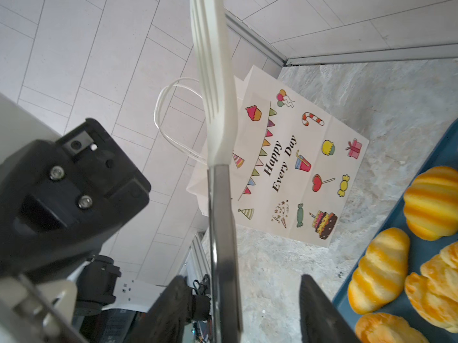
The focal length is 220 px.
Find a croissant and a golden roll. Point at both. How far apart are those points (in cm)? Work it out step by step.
Croissant: pixel (377, 281), depth ≈ 30.2 cm
Golden roll: pixel (440, 207), depth ≈ 26.6 cm
Difference in the image plane ≈ 11.6 cm
Depth difference = 30.2 - 26.6 = 3.6 cm
Distance = √(difference in the image plane² + depth difference²) = √(11.6² + 3.6²) = 12.1 cm
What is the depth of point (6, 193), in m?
0.096
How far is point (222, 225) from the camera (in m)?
0.084
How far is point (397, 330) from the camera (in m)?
0.266
